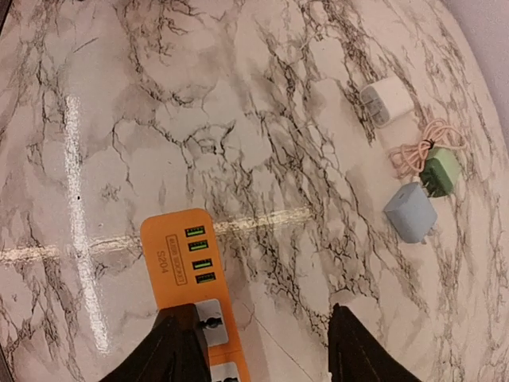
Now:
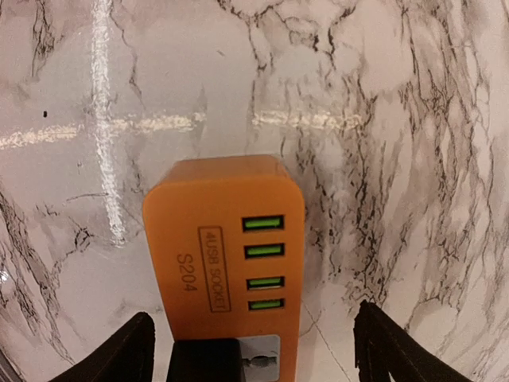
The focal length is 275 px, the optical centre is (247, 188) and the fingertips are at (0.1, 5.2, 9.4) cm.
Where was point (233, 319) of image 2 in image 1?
[189, 289]
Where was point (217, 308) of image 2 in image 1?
[180, 282]
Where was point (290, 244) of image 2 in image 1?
[210, 240]
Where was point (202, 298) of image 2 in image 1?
[171, 276]
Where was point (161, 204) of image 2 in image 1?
[148, 227]
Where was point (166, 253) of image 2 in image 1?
[151, 252]
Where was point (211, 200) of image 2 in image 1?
[170, 223]
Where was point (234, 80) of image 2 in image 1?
[177, 175]
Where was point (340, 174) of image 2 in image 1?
[240, 214]
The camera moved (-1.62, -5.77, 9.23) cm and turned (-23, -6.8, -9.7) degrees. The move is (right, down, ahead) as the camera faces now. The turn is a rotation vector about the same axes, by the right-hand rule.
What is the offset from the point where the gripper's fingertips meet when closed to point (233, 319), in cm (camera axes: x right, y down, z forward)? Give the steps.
In image 1: (189, 289)
Lens distortion: large, but it mostly cancels out here
Without the rotation = (189, 289) rotated by (23, 6.8, 9.7) degrees = (219, 166)
Disparity in y = 166 − 319 = -153 px
Pixels from centre = 166 − 188 = -22 px
Depth = (focal length × move down − pixels from centre × move ahead) ÷ disparity = (275 × (-5.77) − (-22) × 9.23) ÷ (-153) = (-1586.75 − (-203.06)) ÷ (-153) = -1383.69 ÷ (-153) = 9.0 cm
Right of the camera ≈ -0.5 cm
Down from the camera ≈ 4.7 cm
From the fingertips = (right, down, depth) − fingertips = (-0.5, 4.7, 9.0) − (0.1, 5.2, 9.4) = (-0.6, -0.5, -0.4) cm
Between the fingers? yes
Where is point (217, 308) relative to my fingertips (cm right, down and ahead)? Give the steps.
In image 1: (180, 282)
Lens distortion: small
Without the rotation = (180, 282) rotated by (23, 6.8, 9.7) degrees = (211, 159)
Disparity in y = 159 − 308 = -149 px
Pixels from centre = 159 − 188 = -29 px
Depth = (focal length × move down − pixels from centre × move ahead) ÷ disparity = (275 × (-5.77) − (-29) × 9.23) ÷ (-149) = (-1586.75 − (-267.67)) ÷ (-149) = -1319.08 ÷ (-149) = 8.9 cm
Right of the camera ≈ -1.1 cm
Down from the camera ≈ 4.1 cm
From the fingertips = (right, down, depth) − fingertips = (-1.1, 4.1, 8.9) − (0.1, 5.2, 9.4) = (-1.2, -1.1, -0.5) cm
Between the fingers? maybe
